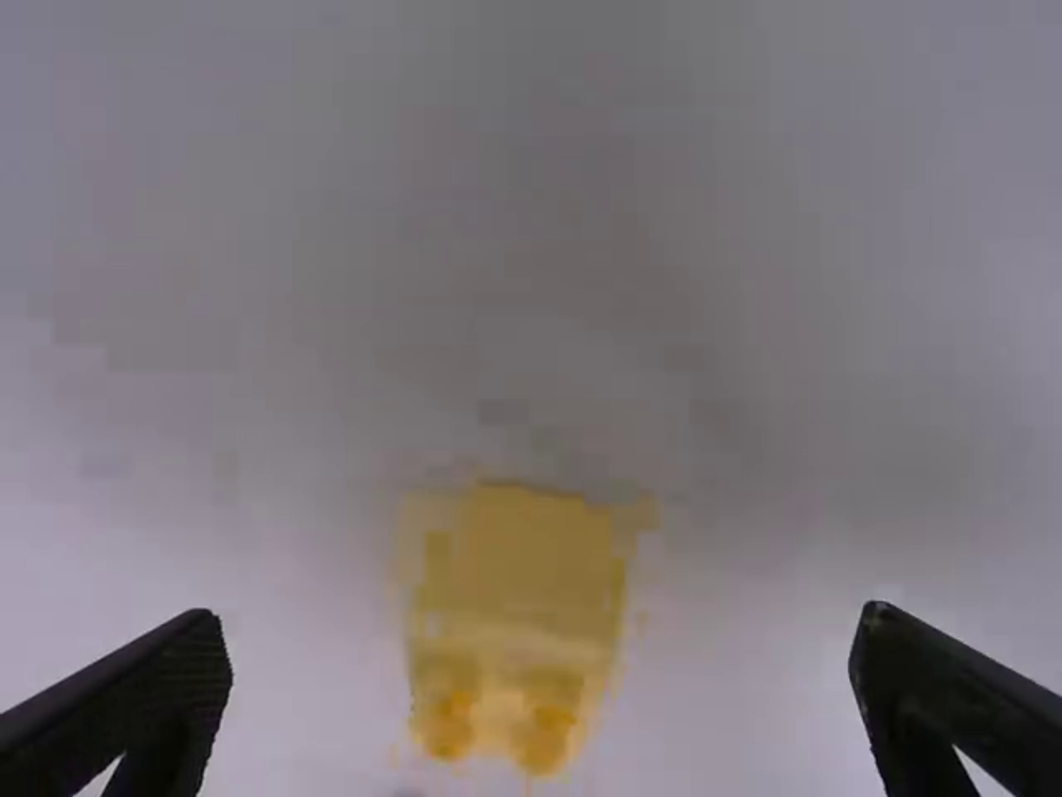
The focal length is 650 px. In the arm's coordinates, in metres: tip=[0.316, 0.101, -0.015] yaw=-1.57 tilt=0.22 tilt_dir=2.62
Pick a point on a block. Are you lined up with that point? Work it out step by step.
Block: pixel (523, 600)
Spot straight below the gripper: (549, 550)
Offset right in the image: about -0.004 m
Offset up in the image: about -0.006 m
Image right, in the arm's axes = (cos(yaw), sin(yaw)) = (cos(-1.57), sin(-1.57)) = (0.001, -1.000)
Image up, in the arm's axes = (-sin(yaw), cos(yaw)) = (1.000, 0.001)
Move = offset right * image right + offset up * image up = -0.004 * (0.001, -1.000) + (-0.006) * (1.000, 0.001) = (-0.006, 0.004) m
New position = tip + move = (0.316, 0.101) + (-0.006, 0.004) = (0.310, 0.105) m
Length of the move = sqrt((-0.006)^2 + 0.004^2) = 0.007 m
Lined up (within 0.02 m)? 0.007 < 0.02, so yes
